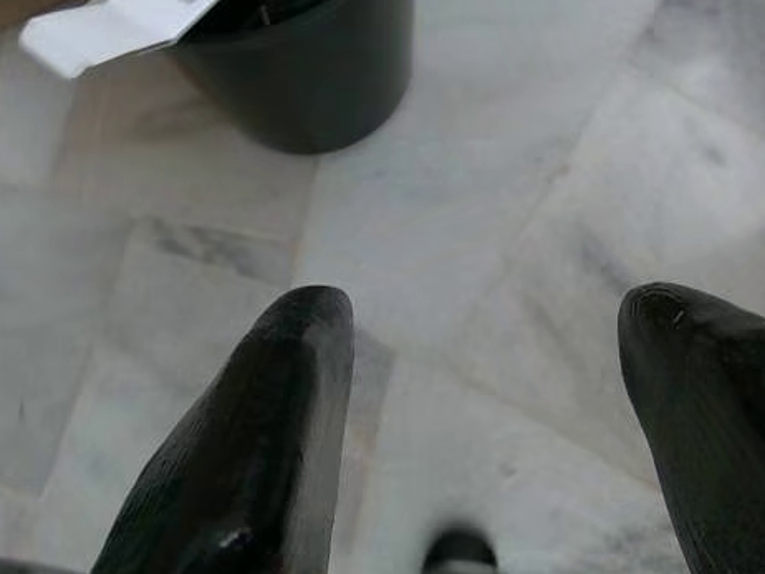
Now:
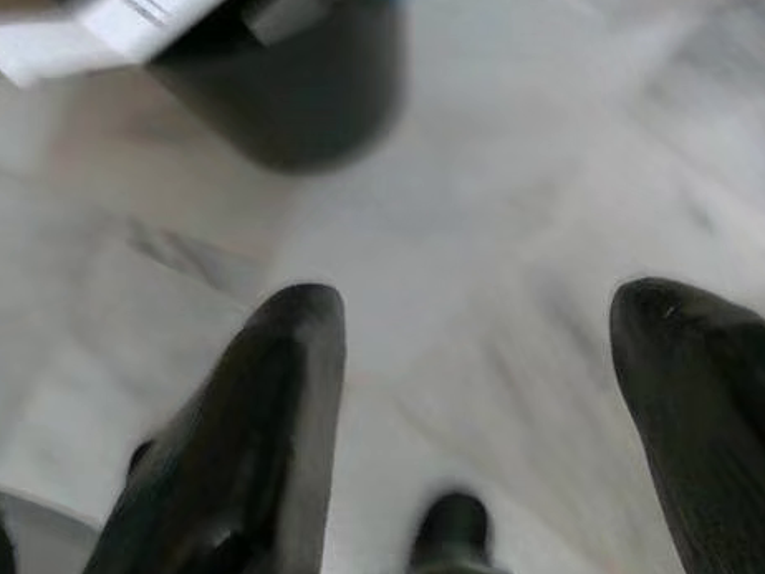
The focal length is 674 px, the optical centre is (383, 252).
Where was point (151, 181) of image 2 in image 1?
[164, 178]
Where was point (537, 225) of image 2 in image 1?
[555, 177]
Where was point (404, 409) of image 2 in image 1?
[451, 369]
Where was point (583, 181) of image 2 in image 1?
[594, 129]
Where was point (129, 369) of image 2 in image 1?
[169, 366]
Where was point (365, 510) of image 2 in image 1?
[426, 472]
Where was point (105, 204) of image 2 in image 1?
[119, 207]
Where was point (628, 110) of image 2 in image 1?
[627, 58]
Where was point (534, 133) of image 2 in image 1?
[539, 89]
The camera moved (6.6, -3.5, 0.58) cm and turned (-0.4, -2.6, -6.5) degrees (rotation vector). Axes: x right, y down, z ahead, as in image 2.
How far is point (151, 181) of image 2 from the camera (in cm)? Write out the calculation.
In image 1: (164, 178)
Lens distortion: small
With the camera's turn undone = (164, 178) rotated by (0.4, 2.6, 6.5) degrees = (207, 152)
Shift in x = 207 - 151 = 56 px
Pixels from centre = 207 - 383 = -176 px
Depth = (focal length · move right - pixels from centre · move ahead) / shift = (674 · 6.6 - (-176) · 0.58) / 56 = (4448.4 - (-102.08)) / 56 = 4550.48 / 56 = 81.3 cm
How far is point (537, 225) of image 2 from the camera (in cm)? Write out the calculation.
In image 1: (555, 177)
Lens distortion: small
With the camera's turn undone = (555, 177) rotated by (0.4, 2.6, 6.5) degrees = (596, 193)
Shift in x = 596 - 537 = 59 px
Pixels from centre = 596 - 383 = 213 px
Depth = (focal length · move right - pixels from centre · move ahead) / shift = (674 · 6.6 - 213 · 0.58) / 59 = (4448.4 - 123.54) / 59 = 4324.86 / 59 = 73.3 cm
